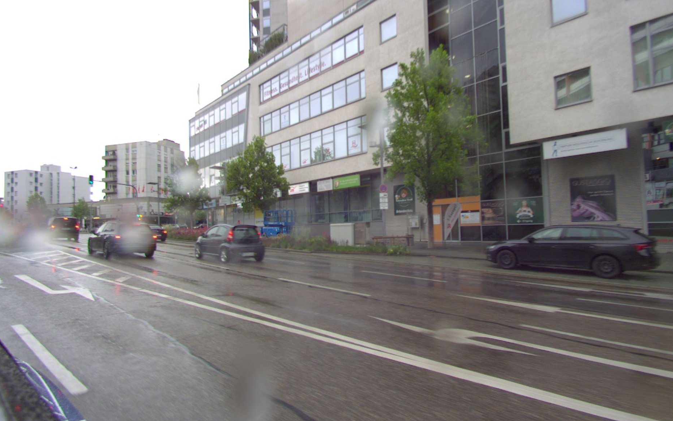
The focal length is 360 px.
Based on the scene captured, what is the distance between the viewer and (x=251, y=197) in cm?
3455

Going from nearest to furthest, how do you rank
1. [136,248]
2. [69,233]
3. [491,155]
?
[136,248] → [491,155] → [69,233]

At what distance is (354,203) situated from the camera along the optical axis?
3153 centimetres

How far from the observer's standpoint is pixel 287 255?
12.9 meters

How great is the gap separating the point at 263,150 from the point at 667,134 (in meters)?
26.9

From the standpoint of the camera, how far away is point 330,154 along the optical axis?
31.6 metres

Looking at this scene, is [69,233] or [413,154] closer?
[413,154]

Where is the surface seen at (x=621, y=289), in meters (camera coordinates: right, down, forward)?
(7.59, 2.05, 9.65)

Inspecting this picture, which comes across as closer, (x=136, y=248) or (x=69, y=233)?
(x=136, y=248)

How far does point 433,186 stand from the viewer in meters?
19.8

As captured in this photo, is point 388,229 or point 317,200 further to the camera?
point 317,200

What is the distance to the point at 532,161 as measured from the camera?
24.0m

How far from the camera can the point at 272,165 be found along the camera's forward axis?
32243 millimetres

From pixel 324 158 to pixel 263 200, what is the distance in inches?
260

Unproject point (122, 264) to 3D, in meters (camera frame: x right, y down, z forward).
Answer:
(-7.31, 1.79, 12.35)

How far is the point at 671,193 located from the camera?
1677 centimetres

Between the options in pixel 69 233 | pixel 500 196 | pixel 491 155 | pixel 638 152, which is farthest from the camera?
pixel 69 233

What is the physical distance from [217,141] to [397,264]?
39.6 m

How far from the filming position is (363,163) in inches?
1122

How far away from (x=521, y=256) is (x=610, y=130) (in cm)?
1035

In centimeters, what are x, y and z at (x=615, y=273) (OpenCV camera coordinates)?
(757, 166, 985)

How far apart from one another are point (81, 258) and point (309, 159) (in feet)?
70.6

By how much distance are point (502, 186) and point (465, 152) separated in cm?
729
